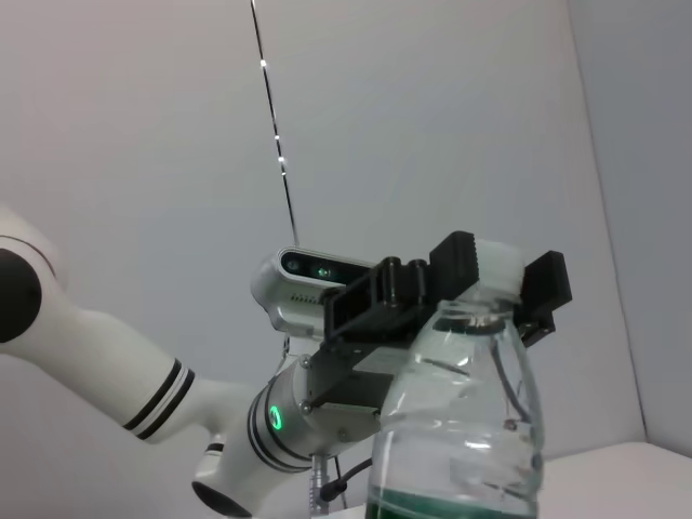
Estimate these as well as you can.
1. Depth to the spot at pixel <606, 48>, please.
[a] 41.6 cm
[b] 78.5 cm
[b]
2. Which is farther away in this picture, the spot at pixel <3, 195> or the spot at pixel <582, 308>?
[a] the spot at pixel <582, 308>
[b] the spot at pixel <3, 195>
[a]
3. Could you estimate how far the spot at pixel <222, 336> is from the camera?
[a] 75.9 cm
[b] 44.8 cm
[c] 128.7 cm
[a]
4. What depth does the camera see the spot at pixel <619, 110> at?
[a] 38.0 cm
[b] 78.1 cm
[b]
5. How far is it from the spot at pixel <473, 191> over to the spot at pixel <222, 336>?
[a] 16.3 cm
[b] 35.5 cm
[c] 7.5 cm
[b]
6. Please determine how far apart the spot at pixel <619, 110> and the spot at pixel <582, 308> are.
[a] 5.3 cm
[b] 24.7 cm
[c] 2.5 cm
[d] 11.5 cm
[b]
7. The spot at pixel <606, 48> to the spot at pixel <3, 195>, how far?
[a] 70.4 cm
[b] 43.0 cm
[a]
